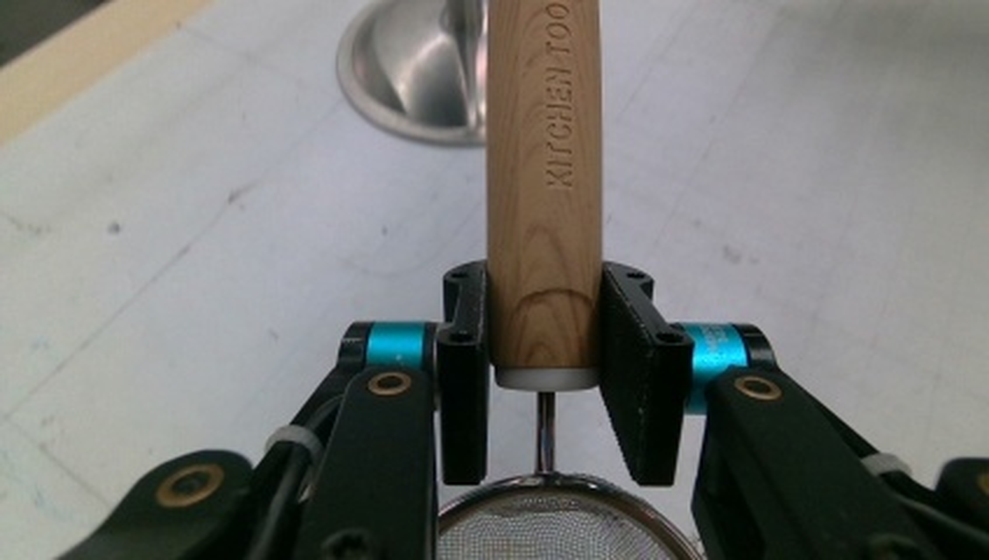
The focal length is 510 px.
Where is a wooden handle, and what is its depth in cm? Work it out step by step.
Location: (544, 33)
Edges: (488, 194), (600, 194)
Apparent size = 600 - 488 = 112 px
True size ≈ 2.0 cm
Depth = focal length · true size / apparent size = 510 · 2.0 / 112 = 9.1 cm
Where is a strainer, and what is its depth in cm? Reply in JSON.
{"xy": [544, 516], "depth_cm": 9.2}
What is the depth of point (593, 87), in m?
0.093
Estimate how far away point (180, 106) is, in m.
0.271
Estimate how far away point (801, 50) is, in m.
0.291
